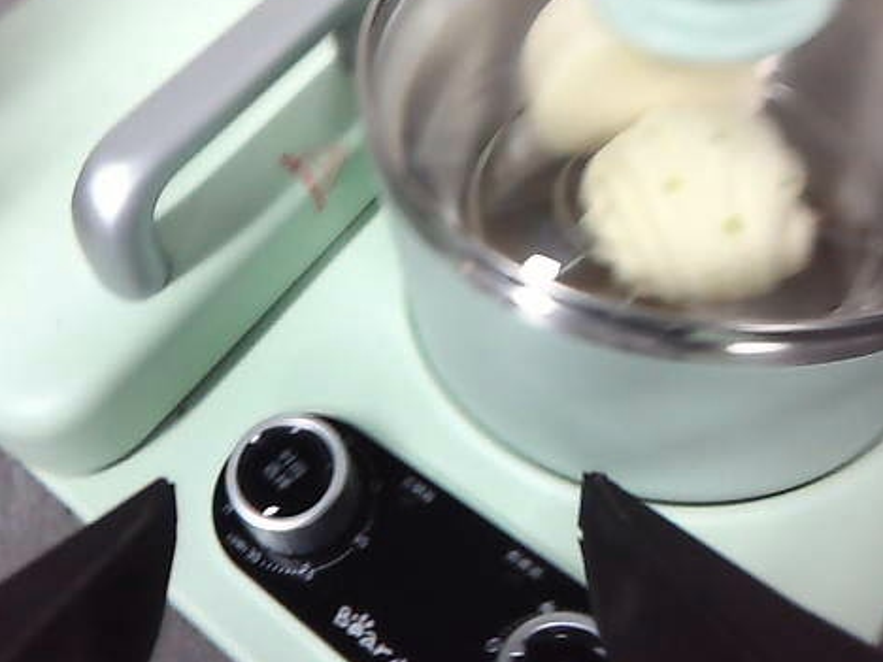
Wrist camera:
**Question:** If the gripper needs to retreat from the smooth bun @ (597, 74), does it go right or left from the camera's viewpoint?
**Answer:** left

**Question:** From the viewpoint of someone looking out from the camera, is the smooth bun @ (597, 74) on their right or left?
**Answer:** right

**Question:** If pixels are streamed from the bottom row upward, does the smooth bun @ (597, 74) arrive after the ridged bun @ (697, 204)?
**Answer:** yes

